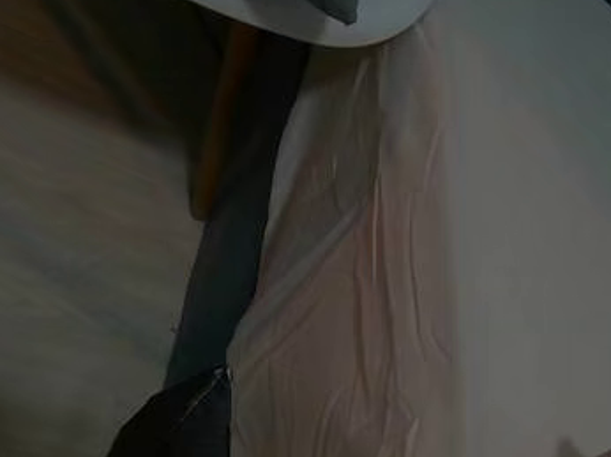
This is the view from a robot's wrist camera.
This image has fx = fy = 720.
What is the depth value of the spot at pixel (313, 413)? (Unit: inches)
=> About 18.1 in.
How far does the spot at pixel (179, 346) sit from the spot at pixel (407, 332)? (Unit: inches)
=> About 16.9 in.
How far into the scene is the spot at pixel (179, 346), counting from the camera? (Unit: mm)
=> About 822 mm.
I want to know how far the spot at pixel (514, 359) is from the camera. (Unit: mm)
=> About 453 mm.
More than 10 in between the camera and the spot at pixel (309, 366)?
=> Yes.
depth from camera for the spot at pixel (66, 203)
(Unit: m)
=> About 0.860 m.
